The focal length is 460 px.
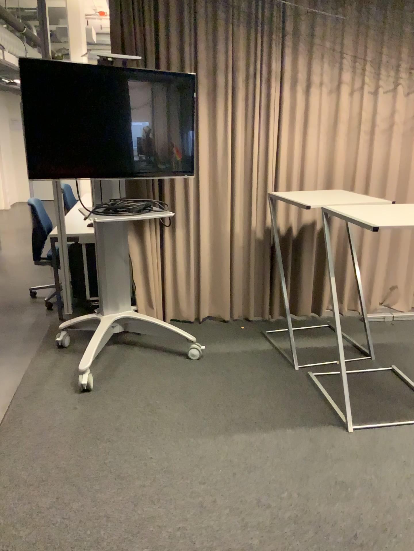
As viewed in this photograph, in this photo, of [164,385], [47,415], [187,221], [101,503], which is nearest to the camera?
[101,503]

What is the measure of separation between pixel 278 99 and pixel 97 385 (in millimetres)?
2338

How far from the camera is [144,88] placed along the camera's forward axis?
285cm

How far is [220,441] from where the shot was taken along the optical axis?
232 centimetres

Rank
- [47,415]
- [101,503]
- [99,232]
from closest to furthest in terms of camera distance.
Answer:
[101,503] → [47,415] → [99,232]

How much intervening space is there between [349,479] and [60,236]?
104 inches

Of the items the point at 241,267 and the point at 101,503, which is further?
the point at 241,267

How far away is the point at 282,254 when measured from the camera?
12.0 ft

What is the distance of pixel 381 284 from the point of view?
3.85 metres

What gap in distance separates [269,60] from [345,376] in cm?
222

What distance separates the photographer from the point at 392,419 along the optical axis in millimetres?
2488

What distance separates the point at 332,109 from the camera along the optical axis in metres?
3.41

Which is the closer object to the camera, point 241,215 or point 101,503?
point 101,503

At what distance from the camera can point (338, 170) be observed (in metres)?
3.55

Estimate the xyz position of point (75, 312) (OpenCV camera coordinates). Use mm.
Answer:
(-1105, 361, 3881)

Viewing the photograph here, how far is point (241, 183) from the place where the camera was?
3.53 metres

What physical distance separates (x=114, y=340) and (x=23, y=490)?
1.49 metres

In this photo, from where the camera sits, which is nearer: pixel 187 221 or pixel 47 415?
pixel 47 415

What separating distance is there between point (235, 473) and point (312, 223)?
213 centimetres

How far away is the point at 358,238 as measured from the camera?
3.72 meters

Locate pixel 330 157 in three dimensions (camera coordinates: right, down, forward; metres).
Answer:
(0.95, -0.86, 3.51)

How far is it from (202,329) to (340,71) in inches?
86.2

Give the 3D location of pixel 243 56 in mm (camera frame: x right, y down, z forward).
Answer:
(265, -1510, 3240)
